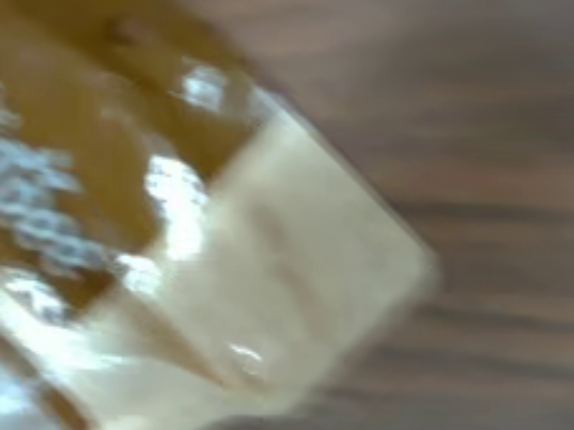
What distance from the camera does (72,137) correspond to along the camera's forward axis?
0.556 feet

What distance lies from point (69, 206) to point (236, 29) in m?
0.05

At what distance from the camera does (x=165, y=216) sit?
0.17 metres

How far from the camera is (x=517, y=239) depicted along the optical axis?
0.542ft

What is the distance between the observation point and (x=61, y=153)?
169mm

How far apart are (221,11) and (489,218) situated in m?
0.07

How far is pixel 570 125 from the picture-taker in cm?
16.0

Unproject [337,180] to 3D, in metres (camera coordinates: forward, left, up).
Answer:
(0.172, -0.010, 0.007)

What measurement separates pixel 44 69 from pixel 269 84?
0.152 feet

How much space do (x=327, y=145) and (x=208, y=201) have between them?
2.8cm

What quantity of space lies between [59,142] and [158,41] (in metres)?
0.03

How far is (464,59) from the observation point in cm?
16.3

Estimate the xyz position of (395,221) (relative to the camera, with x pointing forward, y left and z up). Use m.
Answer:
(0.170, -0.022, -0.002)

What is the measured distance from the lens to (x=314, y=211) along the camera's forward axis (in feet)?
0.57

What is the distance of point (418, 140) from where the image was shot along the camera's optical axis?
16.7 centimetres

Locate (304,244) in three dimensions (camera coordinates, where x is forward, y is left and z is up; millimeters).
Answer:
(175, -4, -6)

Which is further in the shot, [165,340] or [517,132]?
[165,340]

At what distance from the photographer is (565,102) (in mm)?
160

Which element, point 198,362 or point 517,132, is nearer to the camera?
point 517,132

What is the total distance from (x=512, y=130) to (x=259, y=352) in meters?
0.07
